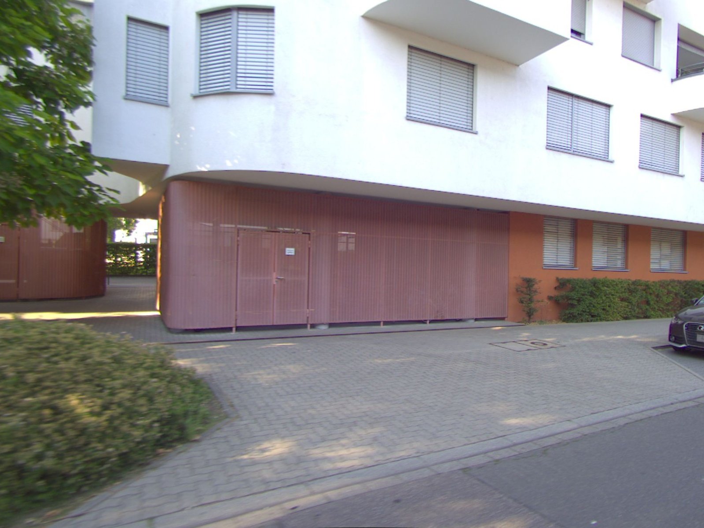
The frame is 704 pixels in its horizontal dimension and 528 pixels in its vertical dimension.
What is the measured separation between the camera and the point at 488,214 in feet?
40.2

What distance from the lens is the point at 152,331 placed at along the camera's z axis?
9110 millimetres

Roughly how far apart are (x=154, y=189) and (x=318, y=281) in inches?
180

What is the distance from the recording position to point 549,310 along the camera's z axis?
13.3 meters

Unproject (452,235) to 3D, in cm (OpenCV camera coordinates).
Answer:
(275, -75, 1165)

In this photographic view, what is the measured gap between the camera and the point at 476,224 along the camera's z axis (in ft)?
39.4

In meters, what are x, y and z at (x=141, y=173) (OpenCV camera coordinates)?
(-4.74, -1.97, 10.00)

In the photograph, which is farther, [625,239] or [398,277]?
[625,239]

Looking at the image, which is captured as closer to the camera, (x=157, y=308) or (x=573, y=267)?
(x=157, y=308)

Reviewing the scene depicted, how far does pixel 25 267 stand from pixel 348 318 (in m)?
9.75

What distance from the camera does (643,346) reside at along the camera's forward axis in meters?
8.42

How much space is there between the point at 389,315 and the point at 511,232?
4.67 meters

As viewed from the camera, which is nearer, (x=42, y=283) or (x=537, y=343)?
(x=537, y=343)

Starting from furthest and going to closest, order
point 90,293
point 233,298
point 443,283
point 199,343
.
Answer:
point 90,293 > point 443,283 > point 233,298 > point 199,343

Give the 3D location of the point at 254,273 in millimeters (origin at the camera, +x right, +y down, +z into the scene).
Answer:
(-2078, 207, 9427)

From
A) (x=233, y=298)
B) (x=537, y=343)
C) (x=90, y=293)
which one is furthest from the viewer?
(x=90, y=293)

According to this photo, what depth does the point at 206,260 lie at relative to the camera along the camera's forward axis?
29.5ft

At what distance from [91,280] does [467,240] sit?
11786 millimetres

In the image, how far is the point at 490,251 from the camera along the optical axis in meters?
12.3

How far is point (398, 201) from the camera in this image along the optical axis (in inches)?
456

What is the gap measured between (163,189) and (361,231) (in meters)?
4.44

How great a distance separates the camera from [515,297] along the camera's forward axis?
12.3 meters

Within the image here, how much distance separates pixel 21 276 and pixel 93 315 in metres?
4.00
